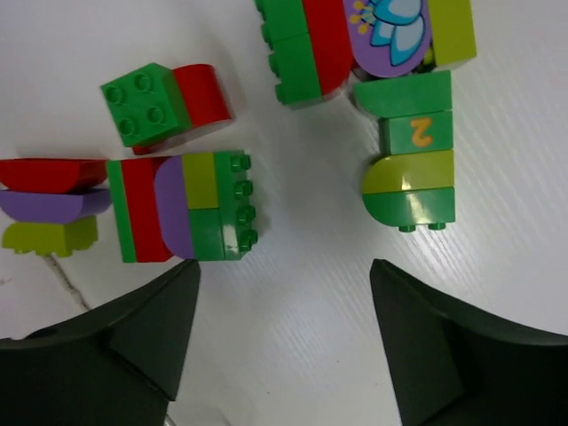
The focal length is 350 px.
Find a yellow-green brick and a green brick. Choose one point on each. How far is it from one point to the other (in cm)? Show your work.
Yellow-green brick: pixel (454, 46), depth ≈ 16.8 cm
Green brick: pixel (145, 101), depth ≈ 16.4 cm
Difference in the image plane ≈ 15.1 cm
Depth difference = 16.8 − 16.4 = 0.4 cm
Distance = √(difference in the image plane² + depth difference²) = √(15.1² + 0.4²) = 15.1 cm
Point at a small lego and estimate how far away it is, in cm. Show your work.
Position in the image: (38, 208)
Opposite edges: (55, 195), (55, 223)
Span in pixels = 223 − 195 = 28 px
True span ≈ 1.8 cm
Distance = focal length × true span ÷ span in pixels = 350 × 1.8 ÷ 28 = 22.5 cm
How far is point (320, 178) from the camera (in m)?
0.217
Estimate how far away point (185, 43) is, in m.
0.211
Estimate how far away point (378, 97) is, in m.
0.176
